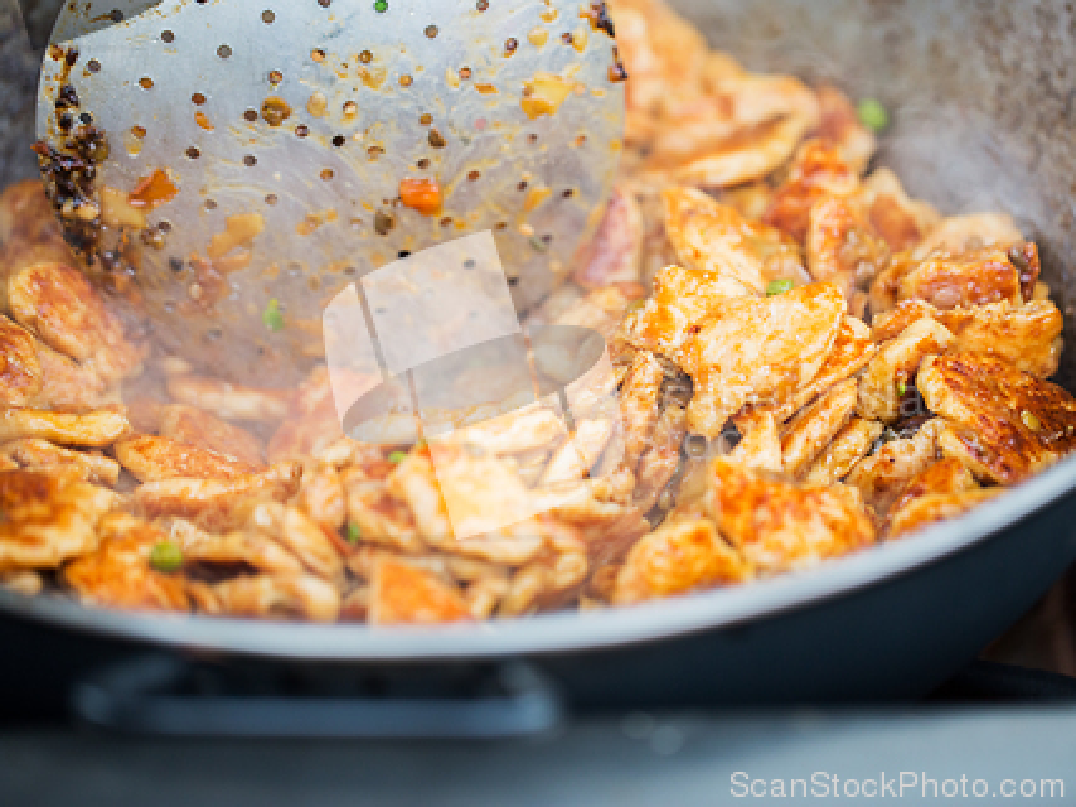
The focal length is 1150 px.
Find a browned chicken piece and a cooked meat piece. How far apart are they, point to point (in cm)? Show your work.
Browned chicken piece: at (991, 331), depth ≈ 37.4 cm
Cooked meat piece: at (1001, 417), depth ≈ 34.1 cm
Difference in the image plane ≈ 2.8 cm
Depth difference = 37.4 - 34.1 = 3.3 cm
Total distance = √(difference in the image plane² + depth difference²) = √(2.8² + 3.3²) = 4.3 cm
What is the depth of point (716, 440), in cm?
36.2
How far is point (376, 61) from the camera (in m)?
0.352
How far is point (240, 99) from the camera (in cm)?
34.6
